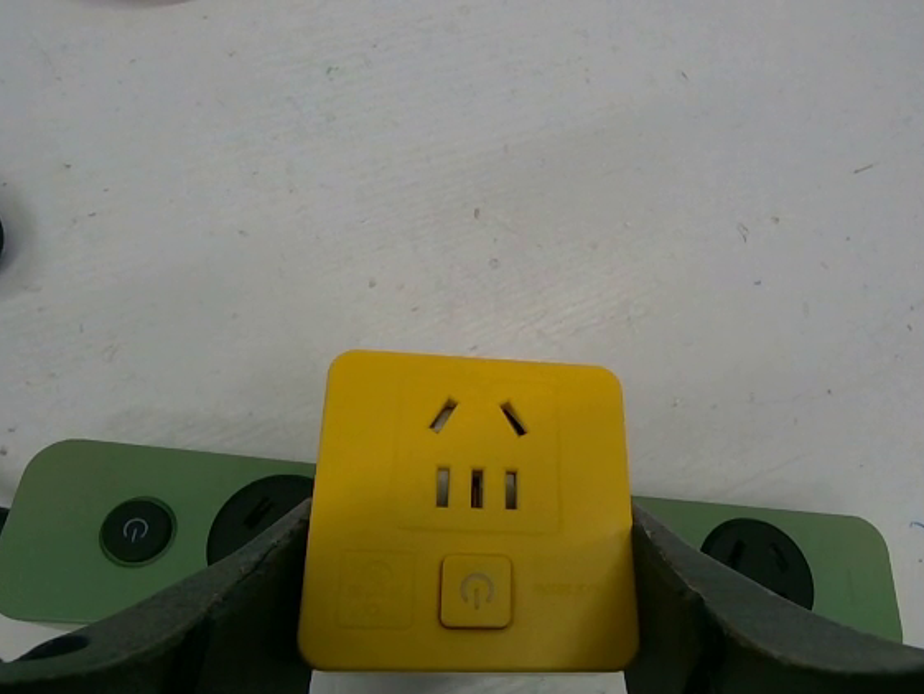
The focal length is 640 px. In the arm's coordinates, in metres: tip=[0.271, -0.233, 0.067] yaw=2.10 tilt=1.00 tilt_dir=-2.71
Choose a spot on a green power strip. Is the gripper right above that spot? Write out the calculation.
Green power strip: at (111, 520)
Spot straight below the gripper: (475, 507)
Error right in the image ≈ -0.089 m
Error up in the image ≈ -0.004 m
Image right, in the arm's axes = (cos(yaw), sin(yaw)) = (cos(2.10), sin(2.10)) = (-0.505, 0.863)
Image up, in the arm's axes = (-sin(yaw), cos(yaw)) = (-0.863, -0.505)
Move = error right × image right + error up × image up = -0.089 × (-0.505, 0.863) + (-0.004) × (-0.863, -0.505) = (0.048, -0.075) m
Goal = tip + move = (0.271, -0.233) + (0.048, -0.075) = (0.319, -0.308) m
Length of the move = √(0.048² + (-0.075)²) = 0.089 m
Lined up (within 0.02 m)? 0.089 ≥ 0.02, so no
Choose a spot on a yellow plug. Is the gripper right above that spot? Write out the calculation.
Yellow plug: at (470, 548)
Spot straight below the gripper: (475, 507)
Error right in the image ≈ -0.005 m
Error up in the image ≈ -0.006 m
Image right, in the arm's axes = (cos(yaw), sin(yaw)) = (cos(2.10), sin(2.10)) = (-0.505, 0.863)
Image up, in the arm's axes = (-sin(yaw), cos(yaw)) = (-0.863, -0.505)
Move = error right × image right + error up × image up = -0.005 × (-0.505, 0.863) + (-0.006) × (-0.863, -0.505) = (0.008, -0.001) m
Goal = tip + move = (0.271, -0.233) + (0.008, -0.001) = (0.279, -0.234) m
Length of the move = √(0.008² + (-0.001)²) = 0.008 m
Lined up (within 0.02 m)? 0.008 < 0.02, so yes
